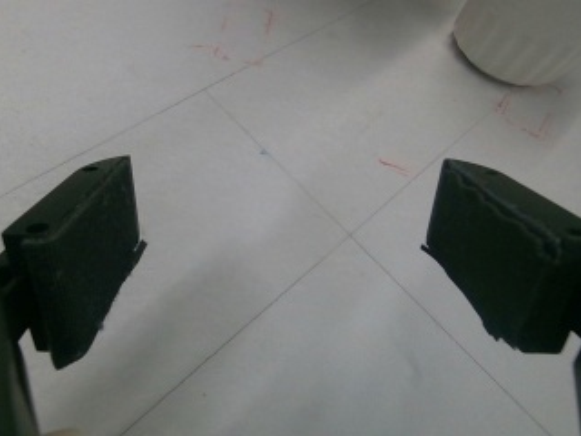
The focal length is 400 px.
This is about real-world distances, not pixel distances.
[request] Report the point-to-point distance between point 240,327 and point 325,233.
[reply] The distance separating point 240,327 and point 325,233 is roughly 0.049 m.
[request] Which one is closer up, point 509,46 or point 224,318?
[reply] Measured from the camera, the closer of point 509,46 and point 224,318 is point 224,318.
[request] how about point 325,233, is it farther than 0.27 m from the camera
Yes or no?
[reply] no
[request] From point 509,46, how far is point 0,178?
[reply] Point 509,46 and point 0,178 are 0.229 m apart.
